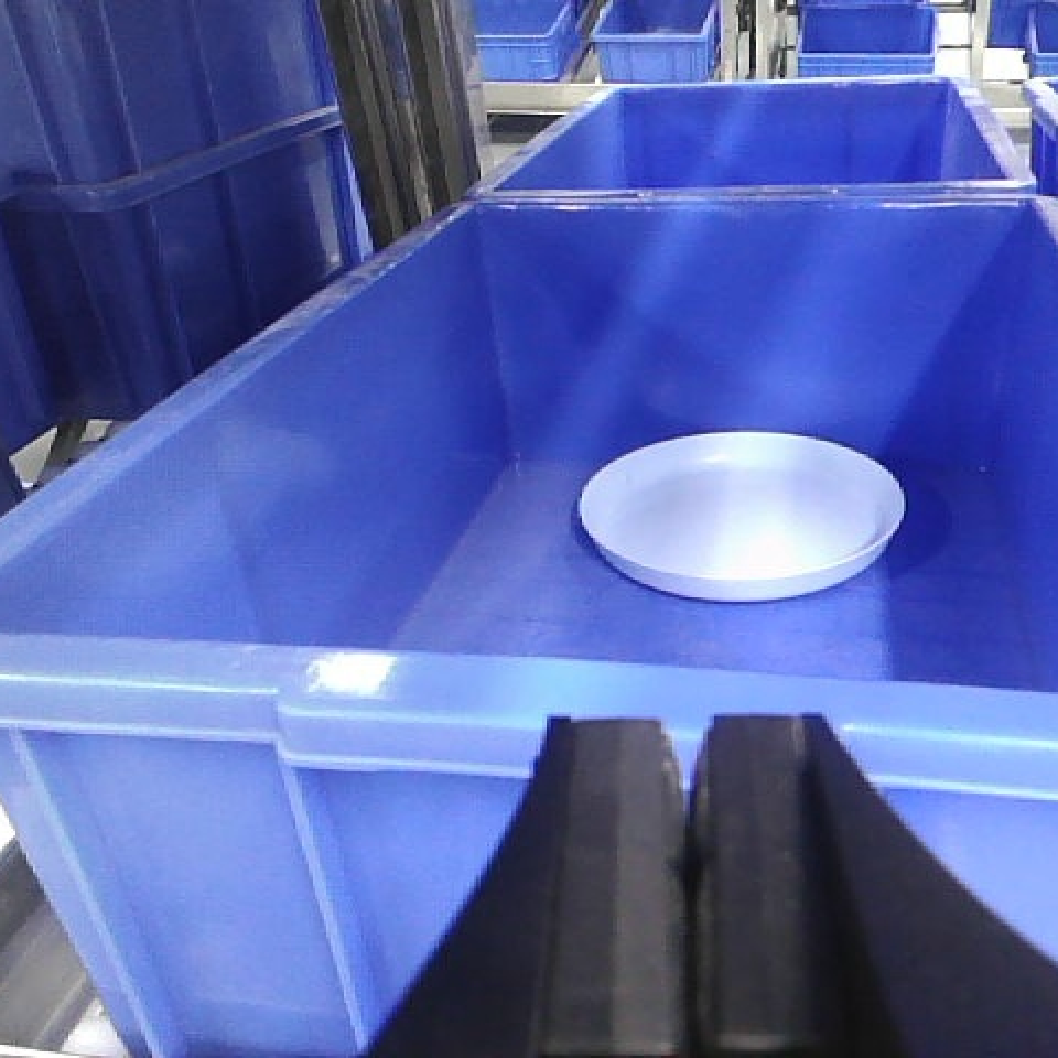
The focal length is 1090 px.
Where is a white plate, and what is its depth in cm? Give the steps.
Pixel: (746, 516)
Edges: (580, 516), (902, 516)
Size in pixels = 902 − 580 = 322 px
True size ≈ 17.6 cm
Distance from the camera = focal length × true size ÷ size in pixels = 1090 × 17.6 ÷ 322 = 59.6 cm
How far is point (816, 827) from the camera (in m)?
0.091
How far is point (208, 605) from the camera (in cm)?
38.0
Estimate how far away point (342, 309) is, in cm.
48.0
